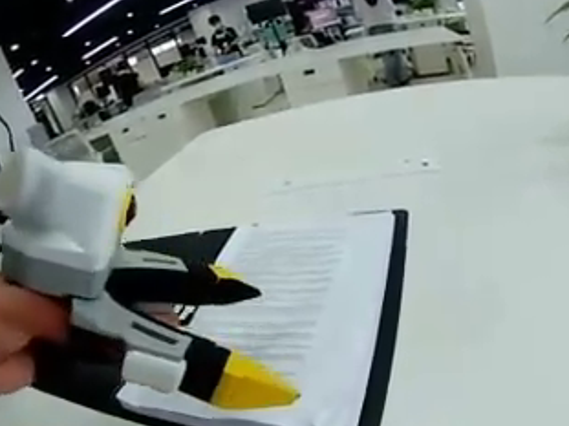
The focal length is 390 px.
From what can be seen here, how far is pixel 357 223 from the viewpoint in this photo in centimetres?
45.6

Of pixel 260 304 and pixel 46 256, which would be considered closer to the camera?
pixel 46 256

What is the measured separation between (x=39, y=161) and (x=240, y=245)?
1.106 ft

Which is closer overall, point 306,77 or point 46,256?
point 46,256

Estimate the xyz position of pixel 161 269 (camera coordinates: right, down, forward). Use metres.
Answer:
(-0.086, 0.039, 0.262)

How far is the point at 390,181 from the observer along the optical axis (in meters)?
0.547

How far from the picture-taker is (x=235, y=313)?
0.369 m

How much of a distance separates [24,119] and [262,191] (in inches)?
181.35

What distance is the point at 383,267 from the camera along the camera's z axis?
14.59 inches

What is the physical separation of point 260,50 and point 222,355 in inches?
231.95

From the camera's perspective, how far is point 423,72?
14.987 feet

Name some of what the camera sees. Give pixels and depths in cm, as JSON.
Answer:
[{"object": "page", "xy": [315, 289], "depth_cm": 36.7}]

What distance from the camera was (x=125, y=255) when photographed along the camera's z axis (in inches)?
10.15

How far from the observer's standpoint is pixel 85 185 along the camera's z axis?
180mm

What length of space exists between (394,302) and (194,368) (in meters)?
0.209

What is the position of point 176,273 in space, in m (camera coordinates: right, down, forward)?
(-0.077, 0.043, 0.268)

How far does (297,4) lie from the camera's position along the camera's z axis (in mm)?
4660

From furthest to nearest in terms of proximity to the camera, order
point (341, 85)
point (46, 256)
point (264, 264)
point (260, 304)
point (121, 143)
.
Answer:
point (121, 143) → point (341, 85) → point (264, 264) → point (260, 304) → point (46, 256)
